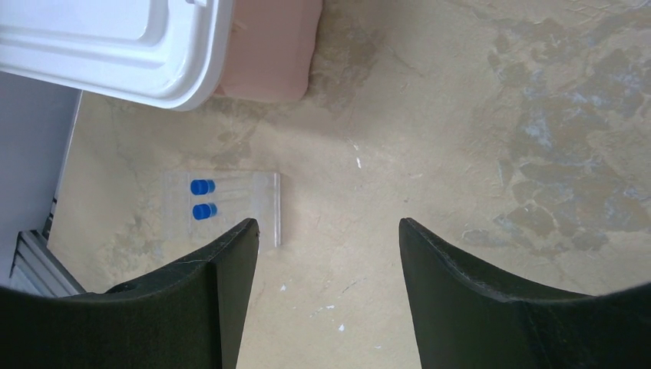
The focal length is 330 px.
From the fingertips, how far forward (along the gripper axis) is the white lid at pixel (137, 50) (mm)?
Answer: approximately 97 mm
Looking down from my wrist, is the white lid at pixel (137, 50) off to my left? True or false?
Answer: true
